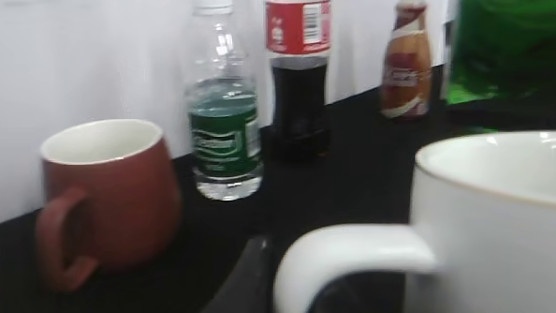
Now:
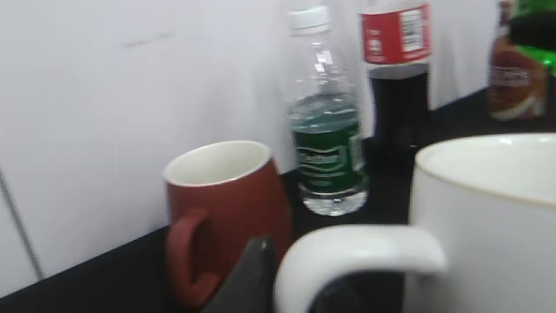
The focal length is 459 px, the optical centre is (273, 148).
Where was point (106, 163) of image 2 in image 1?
out of view
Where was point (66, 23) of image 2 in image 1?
out of view
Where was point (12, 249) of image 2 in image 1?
out of view
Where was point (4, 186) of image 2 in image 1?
out of view
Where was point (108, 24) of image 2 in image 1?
out of view
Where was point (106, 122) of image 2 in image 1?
out of view
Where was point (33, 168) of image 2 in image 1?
out of view
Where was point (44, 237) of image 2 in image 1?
out of view
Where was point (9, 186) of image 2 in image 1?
out of view
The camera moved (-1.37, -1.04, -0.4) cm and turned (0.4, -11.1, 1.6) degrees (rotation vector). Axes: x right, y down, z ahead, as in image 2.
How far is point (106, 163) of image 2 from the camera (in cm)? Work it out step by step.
Match in image 1: out of view, so can't triangulate
Depth ≈ 40.5 cm
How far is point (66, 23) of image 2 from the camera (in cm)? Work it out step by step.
Match in image 1: out of view, so can't triangulate
Depth ≈ 36.0 cm
